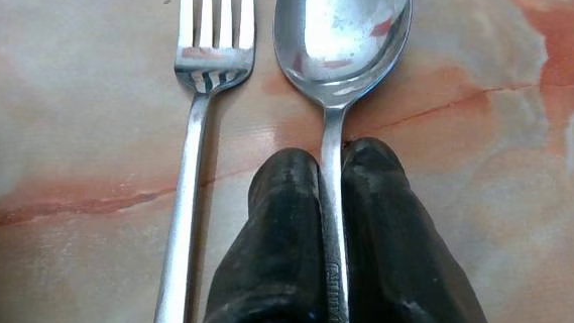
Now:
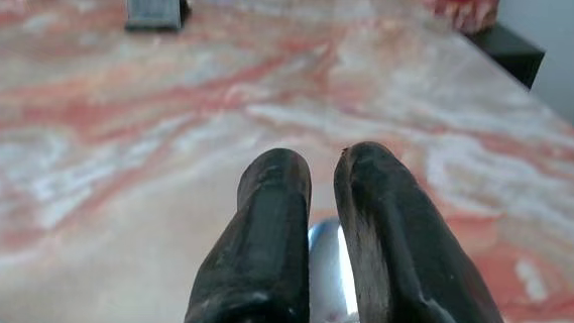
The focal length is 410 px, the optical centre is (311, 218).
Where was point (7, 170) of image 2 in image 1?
out of view
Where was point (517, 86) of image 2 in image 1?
out of view
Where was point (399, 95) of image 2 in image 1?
out of view
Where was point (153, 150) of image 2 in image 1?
out of view
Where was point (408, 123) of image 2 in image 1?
out of view
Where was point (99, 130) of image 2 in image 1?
out of view
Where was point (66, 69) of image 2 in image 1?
out of view
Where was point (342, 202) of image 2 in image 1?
on the gripper
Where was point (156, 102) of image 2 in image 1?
out of view
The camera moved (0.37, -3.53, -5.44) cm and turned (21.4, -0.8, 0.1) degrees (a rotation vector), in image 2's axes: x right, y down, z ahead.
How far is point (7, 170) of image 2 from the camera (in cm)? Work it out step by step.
Same point in image 1: out of view, so can't triangulate
Depth by eye ≈ 26.1 cm
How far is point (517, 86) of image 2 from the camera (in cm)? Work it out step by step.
Same point in image 1: out of view, so can't triangulate
Depth by eye ≈ 37.8 cm
